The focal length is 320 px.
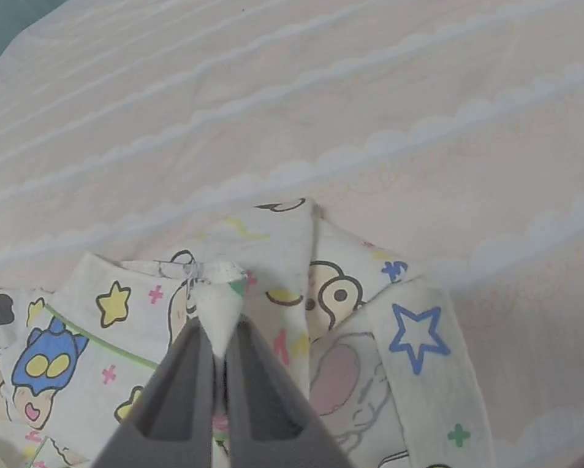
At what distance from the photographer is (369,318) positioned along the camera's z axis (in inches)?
5.19

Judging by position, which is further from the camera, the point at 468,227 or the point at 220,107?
the point at 220,107

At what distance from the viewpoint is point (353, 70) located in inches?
8.21

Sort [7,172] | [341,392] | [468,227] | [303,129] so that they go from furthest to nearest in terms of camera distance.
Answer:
1. [7,172]
2. [303,129]
3. [468,227]
4. [341,392]

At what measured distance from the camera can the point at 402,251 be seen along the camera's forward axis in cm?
15.0

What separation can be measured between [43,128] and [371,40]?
38.3 cm

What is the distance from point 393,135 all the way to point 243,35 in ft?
0.626

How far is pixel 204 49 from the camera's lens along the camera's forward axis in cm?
27.3

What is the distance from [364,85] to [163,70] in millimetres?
208

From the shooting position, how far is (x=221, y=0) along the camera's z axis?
0.325m

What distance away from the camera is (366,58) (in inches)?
8.27

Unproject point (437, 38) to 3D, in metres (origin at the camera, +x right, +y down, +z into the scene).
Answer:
(0.115, -0.134, 0.202)

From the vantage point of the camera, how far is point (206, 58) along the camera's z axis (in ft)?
0.860

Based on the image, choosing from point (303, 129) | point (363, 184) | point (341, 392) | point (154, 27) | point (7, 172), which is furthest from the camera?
point (154, 27)

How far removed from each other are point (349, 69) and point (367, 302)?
161 mm

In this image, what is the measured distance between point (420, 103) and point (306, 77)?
0.274ft

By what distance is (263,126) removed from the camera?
20.4 cm

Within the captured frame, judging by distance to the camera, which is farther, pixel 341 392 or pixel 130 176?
pixel 130 176

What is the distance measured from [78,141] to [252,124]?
0.627ft

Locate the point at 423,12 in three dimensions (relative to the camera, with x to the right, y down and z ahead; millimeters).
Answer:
(118, -170, 218)

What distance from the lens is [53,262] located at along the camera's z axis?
19.2cm

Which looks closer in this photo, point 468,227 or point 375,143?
point 468,227

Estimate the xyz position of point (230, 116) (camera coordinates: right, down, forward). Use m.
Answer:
(-0.042, -0.084, 0.214)
